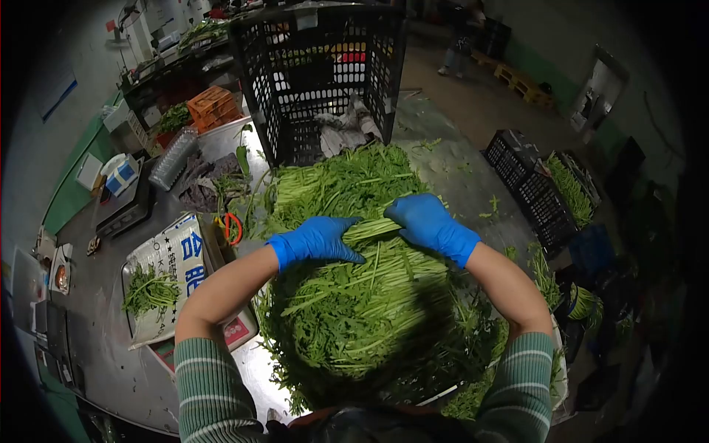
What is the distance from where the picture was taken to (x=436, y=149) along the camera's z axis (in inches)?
29.28

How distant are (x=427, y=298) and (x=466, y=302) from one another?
0.192 metres

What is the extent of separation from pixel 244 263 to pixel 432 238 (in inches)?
10.26

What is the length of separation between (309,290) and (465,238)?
277 mm

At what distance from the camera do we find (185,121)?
5.408 ft

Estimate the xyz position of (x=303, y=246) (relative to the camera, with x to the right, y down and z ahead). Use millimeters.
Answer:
(-63, 30, 318)

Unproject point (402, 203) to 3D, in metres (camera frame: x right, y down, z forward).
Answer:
(0.084, -0.034, 0.342)

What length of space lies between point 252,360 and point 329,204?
412 mm

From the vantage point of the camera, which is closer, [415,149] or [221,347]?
[221,347]

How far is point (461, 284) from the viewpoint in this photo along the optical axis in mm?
512

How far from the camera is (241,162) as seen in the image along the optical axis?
71.3cm

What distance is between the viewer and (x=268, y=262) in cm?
28.3

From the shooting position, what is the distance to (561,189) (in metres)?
0.817

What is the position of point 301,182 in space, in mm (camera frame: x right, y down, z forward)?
(-115, -107, 550)

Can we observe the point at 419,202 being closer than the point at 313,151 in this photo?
Yes

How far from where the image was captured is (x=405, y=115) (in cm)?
84.0

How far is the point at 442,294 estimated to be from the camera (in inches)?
15.58

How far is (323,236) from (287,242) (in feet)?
0.184

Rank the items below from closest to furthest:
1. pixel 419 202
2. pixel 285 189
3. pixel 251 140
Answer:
pixel 419 202
pixel 285 189
pixel 251 140

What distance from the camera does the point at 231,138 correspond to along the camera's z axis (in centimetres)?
78.0

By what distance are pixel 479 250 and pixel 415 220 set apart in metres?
0.106

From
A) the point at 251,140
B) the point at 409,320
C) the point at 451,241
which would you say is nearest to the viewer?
the point at 451,241
